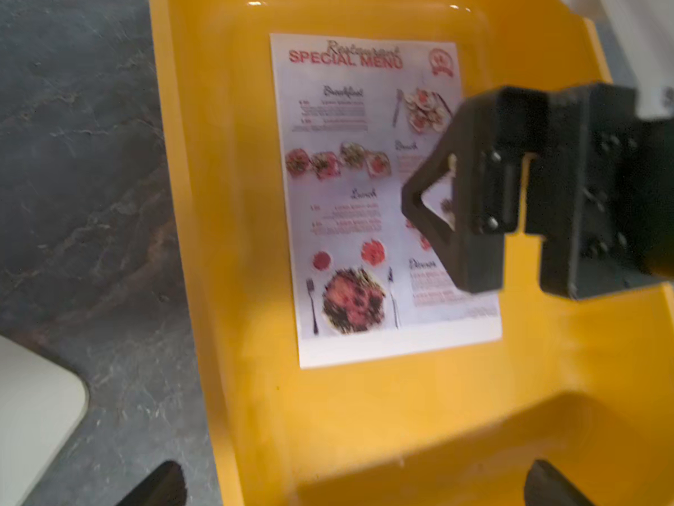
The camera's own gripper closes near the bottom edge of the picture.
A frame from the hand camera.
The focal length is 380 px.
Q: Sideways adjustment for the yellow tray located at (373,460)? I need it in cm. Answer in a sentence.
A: That's 1.4 centimeters right.
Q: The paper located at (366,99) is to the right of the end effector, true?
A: yes
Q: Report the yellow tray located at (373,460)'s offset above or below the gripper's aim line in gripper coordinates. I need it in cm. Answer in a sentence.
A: Move the gripper 10.9 centimeters down.
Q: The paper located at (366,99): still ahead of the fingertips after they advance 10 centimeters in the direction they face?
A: yes
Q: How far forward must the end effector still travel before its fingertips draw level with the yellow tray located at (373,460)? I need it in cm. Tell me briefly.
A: Still 9.0 centimeters.
